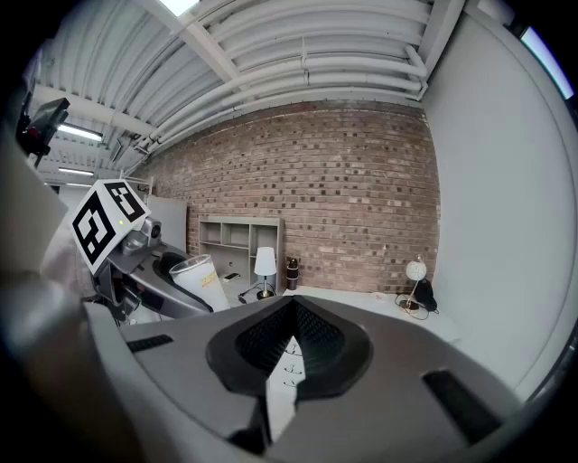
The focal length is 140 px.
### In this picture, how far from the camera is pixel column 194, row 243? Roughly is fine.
around 1.50 m

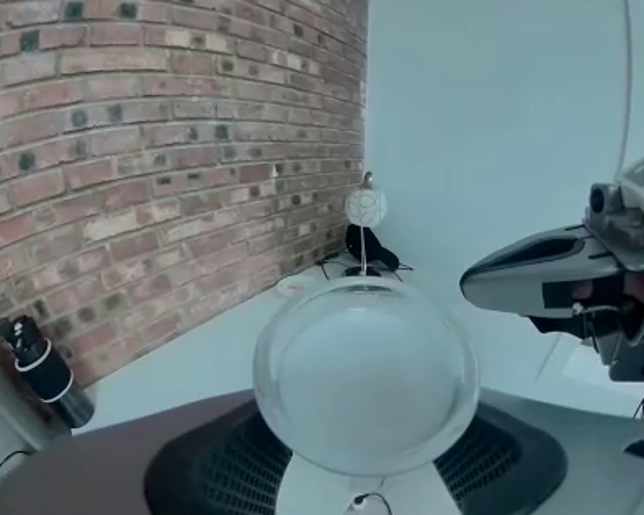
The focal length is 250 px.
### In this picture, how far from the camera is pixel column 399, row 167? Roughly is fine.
around 0.99 m

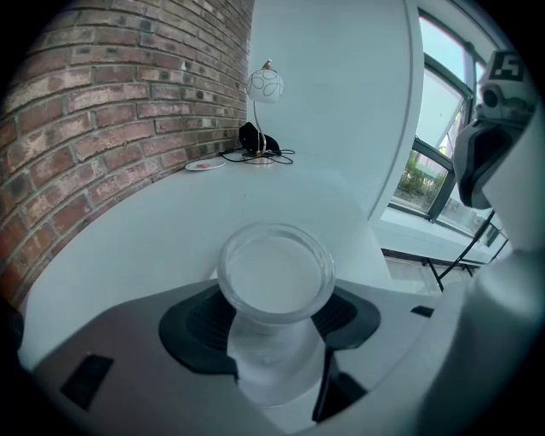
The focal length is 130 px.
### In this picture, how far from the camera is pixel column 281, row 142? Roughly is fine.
around 0.76 m

